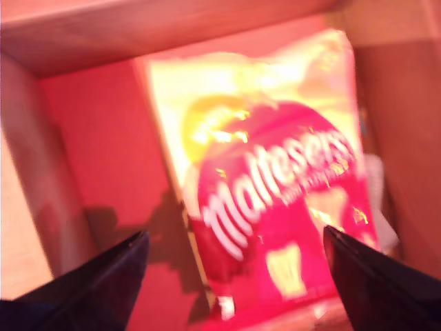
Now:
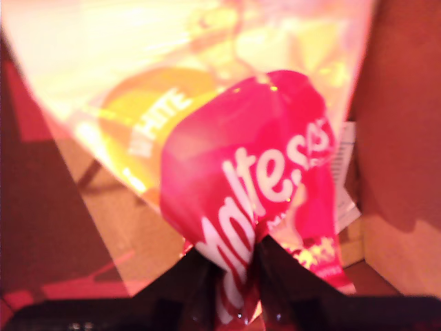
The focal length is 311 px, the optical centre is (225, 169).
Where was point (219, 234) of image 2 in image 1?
moved
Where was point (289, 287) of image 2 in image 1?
on the gripper
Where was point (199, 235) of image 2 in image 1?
moved
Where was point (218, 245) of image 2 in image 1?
moved
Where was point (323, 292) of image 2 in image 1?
on the gripper
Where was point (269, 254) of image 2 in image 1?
on the gripper
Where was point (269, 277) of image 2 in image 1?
on the gripper
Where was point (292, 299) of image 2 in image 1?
on the gripper
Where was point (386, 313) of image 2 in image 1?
on the gripper
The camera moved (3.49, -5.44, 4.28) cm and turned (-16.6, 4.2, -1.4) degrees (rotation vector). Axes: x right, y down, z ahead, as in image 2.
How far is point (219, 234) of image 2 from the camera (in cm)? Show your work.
In image 1: it moved, so can't triangulate
Depth by eye ≈ 8.9 cm
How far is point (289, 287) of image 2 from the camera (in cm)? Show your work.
In image 1: it moves with the camera, so can't triangulate
Depth by eye ≈ 8.2 cm
